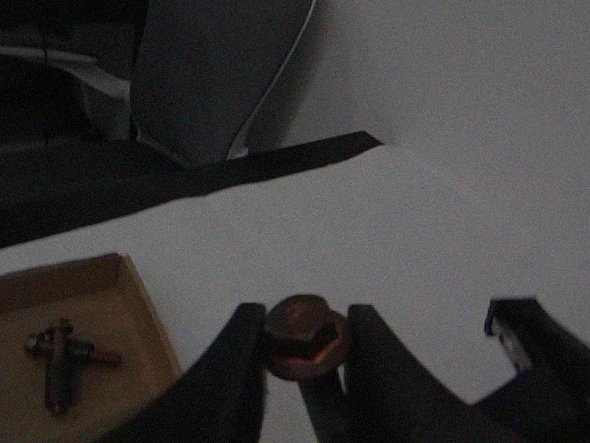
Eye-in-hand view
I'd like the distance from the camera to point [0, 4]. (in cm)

108.7 centimeters.

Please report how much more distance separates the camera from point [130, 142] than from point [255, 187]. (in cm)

61.1 centimeters.

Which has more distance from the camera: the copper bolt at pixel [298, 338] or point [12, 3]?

Point [12, 3].

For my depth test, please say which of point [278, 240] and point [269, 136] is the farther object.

Point [269, 136].

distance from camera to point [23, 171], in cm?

110.6 centimeters.

